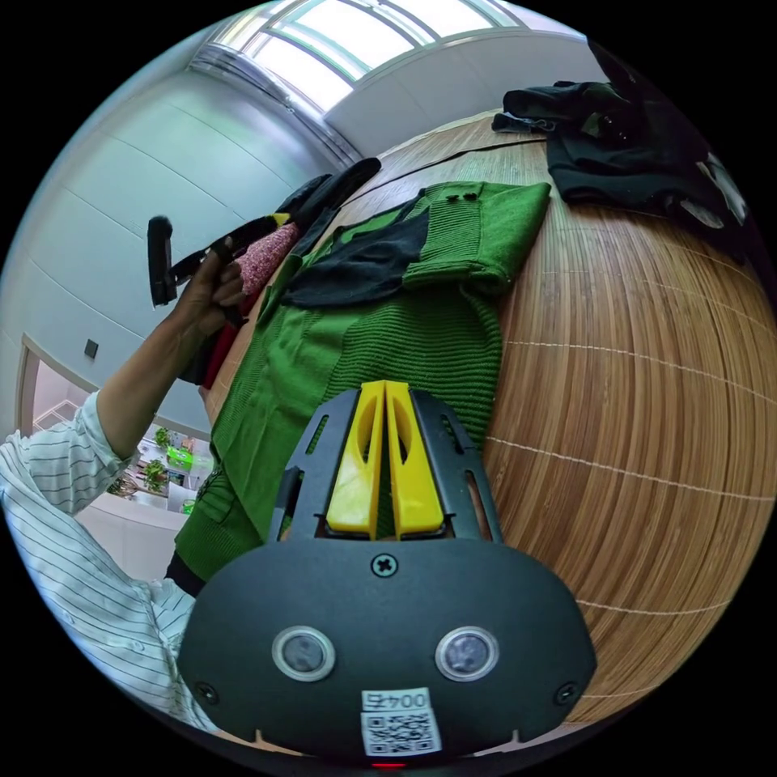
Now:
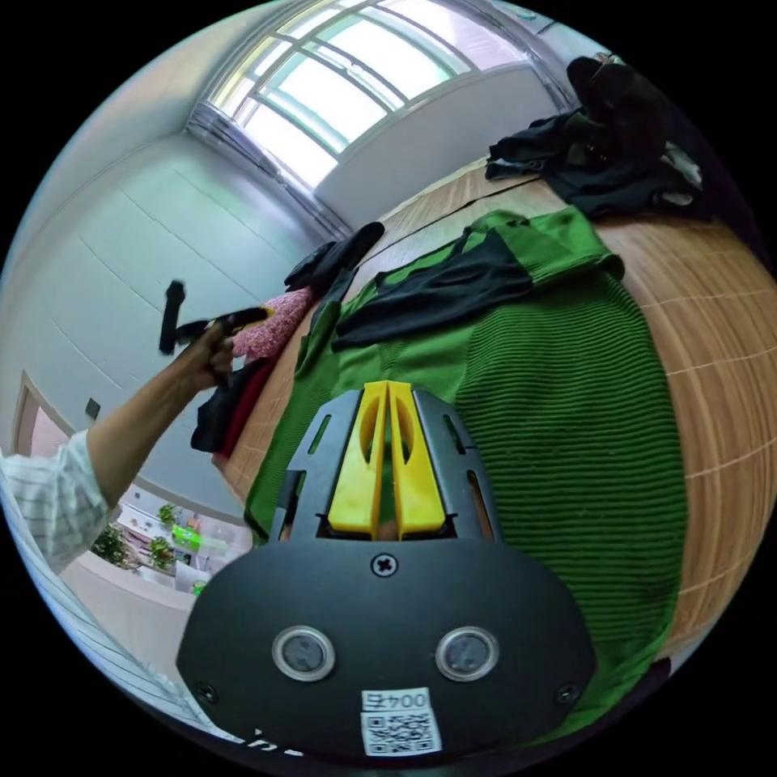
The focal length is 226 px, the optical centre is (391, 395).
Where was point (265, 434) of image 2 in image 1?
[234, 372]
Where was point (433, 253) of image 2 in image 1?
[388, 212]
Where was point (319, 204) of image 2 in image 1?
[329, 129]
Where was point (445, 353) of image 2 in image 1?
[333, 338]
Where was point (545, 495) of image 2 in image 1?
hidden
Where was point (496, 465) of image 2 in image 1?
hidden
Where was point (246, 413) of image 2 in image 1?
[226, 347]
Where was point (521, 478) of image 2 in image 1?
hidden
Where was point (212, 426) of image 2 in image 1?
[196, 360]
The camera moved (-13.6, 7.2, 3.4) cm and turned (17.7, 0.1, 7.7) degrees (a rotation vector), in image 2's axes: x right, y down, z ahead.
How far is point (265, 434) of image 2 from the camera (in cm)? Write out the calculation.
In image 1: (234, 372)
Lens distortion: too large to triangulate
Estimated depth ≈ 51.2 cm
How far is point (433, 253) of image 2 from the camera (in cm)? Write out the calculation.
In image 1: (388, 212)
Lens distortion: too large to triangulate
Estimated depth ≈ 42.4 cm
